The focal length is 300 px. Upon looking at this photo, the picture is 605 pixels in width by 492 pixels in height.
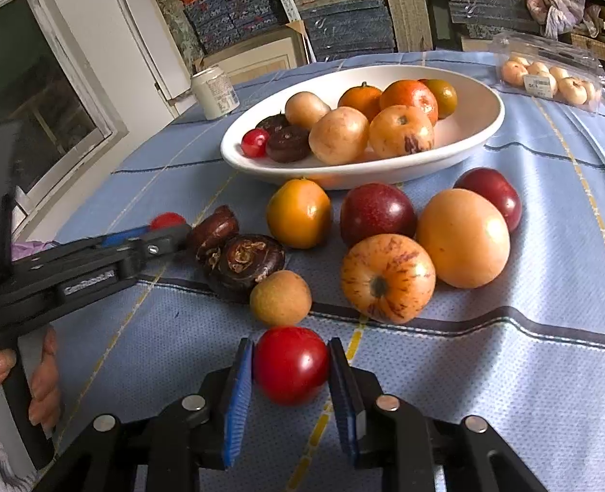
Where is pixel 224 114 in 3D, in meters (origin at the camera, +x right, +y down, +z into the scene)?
(-0.129, -0.229, 0.461)

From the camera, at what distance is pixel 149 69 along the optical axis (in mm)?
1191

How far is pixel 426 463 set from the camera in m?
0.048

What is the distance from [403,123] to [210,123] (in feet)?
1.245

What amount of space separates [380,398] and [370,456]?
0.75 inches

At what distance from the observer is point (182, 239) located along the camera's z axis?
187 millimetres

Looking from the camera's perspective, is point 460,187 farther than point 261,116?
No

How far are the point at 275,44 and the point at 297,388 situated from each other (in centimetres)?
143.4

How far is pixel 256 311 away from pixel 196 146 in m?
0.336

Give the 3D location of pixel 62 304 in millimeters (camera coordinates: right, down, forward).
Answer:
(-105, 23, 97)

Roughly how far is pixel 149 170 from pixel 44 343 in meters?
0.333

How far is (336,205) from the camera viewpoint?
19.6 centimetres

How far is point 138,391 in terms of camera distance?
0.454 ft

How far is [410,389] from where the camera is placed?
0.105m

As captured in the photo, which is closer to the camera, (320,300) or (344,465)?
(344,465)

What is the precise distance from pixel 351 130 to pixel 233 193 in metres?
0.120

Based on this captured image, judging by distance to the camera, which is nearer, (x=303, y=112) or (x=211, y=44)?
(x=303, y=112)

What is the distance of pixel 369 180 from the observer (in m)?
0.167

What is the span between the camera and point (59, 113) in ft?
3.266

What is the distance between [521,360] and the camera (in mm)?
93

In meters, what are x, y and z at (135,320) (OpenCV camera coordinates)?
(-0.118, 0.051, 0.182)

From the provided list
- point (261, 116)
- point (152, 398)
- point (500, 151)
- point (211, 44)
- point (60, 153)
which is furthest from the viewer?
point (211, 44)

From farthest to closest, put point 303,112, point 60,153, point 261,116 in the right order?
point 60,153 > point 261,116 > point 303,112
